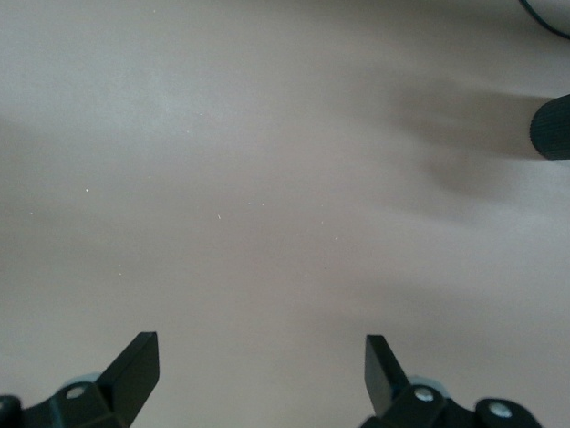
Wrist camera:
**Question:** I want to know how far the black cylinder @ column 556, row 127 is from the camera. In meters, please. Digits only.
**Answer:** 0.48

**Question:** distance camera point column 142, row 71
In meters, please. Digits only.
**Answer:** 0.55

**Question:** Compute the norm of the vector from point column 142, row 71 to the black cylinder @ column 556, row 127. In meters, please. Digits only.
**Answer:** 0.61

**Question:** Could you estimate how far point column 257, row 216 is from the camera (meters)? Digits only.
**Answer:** 0.57

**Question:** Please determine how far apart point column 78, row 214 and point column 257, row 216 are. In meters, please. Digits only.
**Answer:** 0.29

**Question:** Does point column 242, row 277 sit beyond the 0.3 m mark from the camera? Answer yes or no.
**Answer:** yes

